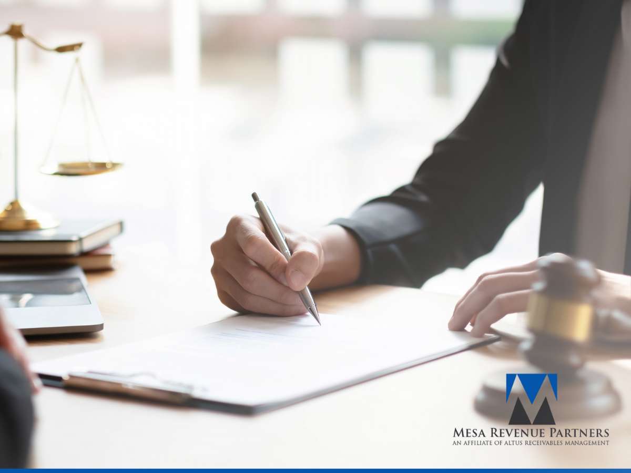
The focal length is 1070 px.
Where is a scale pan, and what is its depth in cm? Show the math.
Location: (81, 168)
Edges: (40, 170), (122, 166)
Apparent size = sqrt((122 - 40)^2 + (170 - 166)^2) = 82 px
Actual size: about 8.8 cm
Distance = focal length * actual size / apparent size = 1070 * 8.8 / 82 = 114.8 cm
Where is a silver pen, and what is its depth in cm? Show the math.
Location: (283, 249)
Edges: (254, 192), (319, 324)
Apparent size = sqrt((319 - 254)^2 + (324 - 192)^2) = 147 px
Actual size: about 12.0 cm
Distance = focal length * actual size / apparent size = 1070 * 12.0 / 147 = 87.3 cm
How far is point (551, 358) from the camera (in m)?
0.614
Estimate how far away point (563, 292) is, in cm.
58.6
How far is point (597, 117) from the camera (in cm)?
103.6
